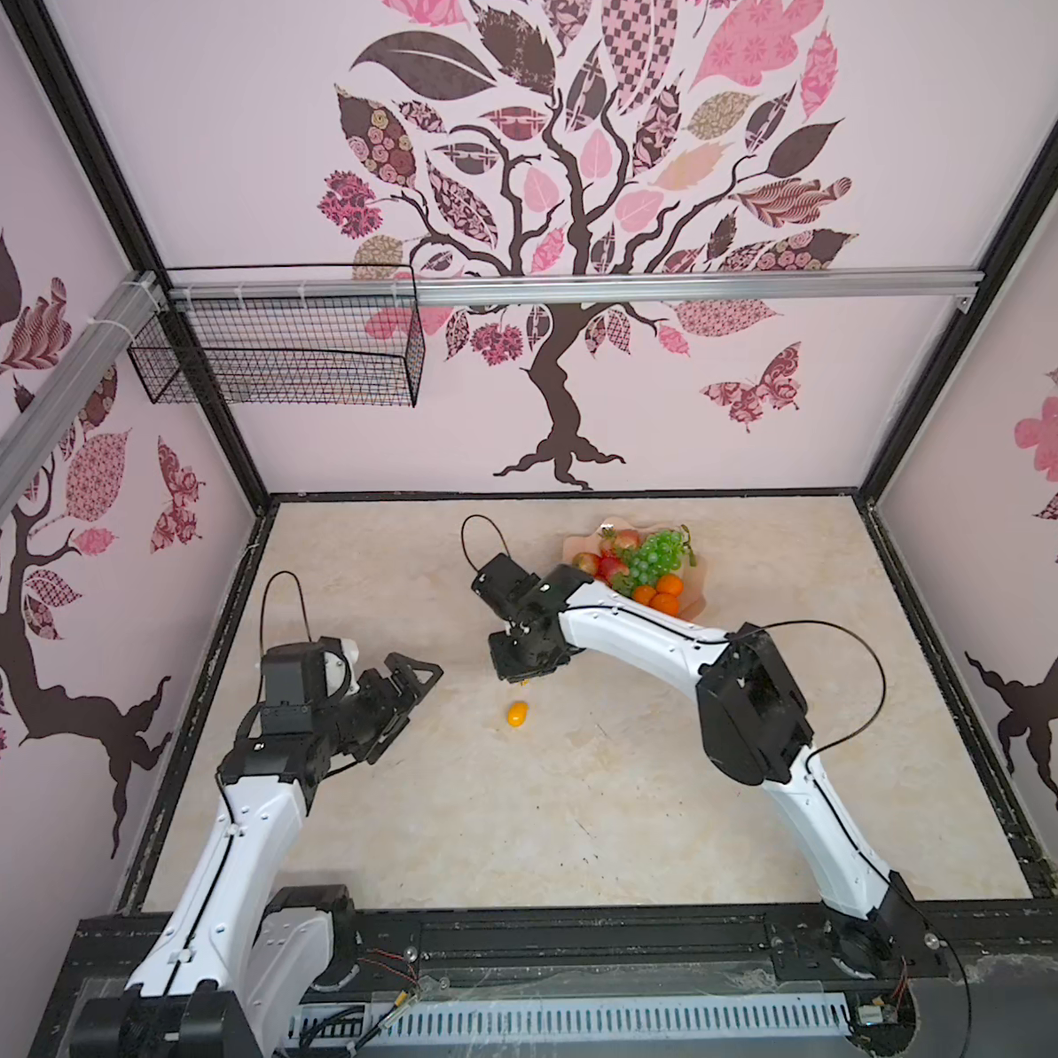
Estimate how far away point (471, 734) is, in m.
0.93
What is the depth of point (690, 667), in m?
0.59
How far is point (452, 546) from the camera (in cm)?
116.4
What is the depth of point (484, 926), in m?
0.79
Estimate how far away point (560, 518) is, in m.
1.20
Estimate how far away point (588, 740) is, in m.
0.93
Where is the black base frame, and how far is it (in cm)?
(969, 993), 69.3 cm
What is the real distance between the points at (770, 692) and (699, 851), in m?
0.34
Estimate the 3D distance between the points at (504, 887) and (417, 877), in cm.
11.2
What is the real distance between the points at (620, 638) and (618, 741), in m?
0.33
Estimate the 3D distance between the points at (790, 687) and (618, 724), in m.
0.38
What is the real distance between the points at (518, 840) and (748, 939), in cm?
29.7
